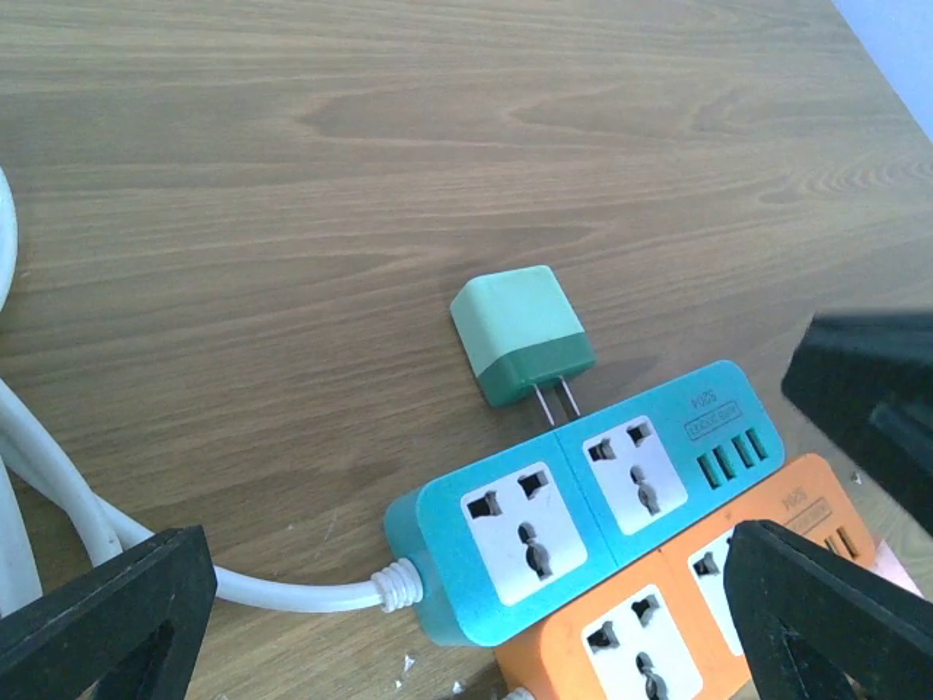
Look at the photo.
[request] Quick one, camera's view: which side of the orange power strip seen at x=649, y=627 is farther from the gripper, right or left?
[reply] right
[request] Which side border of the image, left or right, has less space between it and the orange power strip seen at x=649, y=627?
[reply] right
